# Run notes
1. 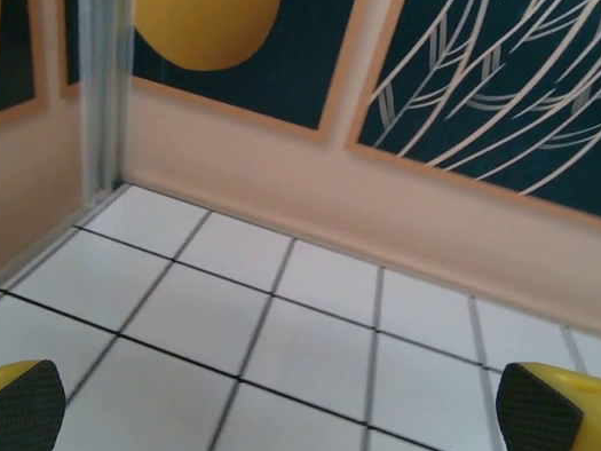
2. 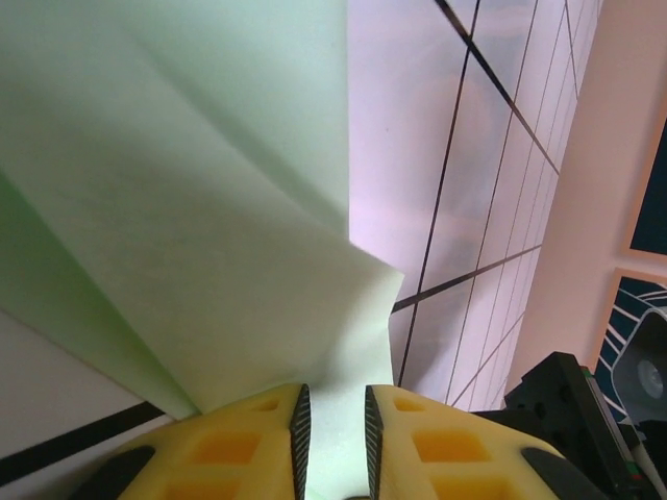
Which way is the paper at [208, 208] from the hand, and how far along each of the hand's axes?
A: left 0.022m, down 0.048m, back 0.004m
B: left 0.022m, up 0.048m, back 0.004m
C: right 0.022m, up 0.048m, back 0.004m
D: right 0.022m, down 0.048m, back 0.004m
B
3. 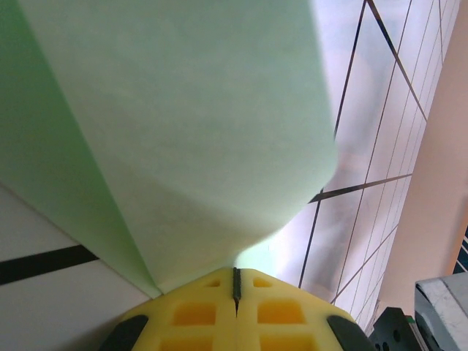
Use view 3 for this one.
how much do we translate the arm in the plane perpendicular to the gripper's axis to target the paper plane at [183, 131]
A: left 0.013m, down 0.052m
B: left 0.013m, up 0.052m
B
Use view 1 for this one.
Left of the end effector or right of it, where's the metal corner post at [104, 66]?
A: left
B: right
A
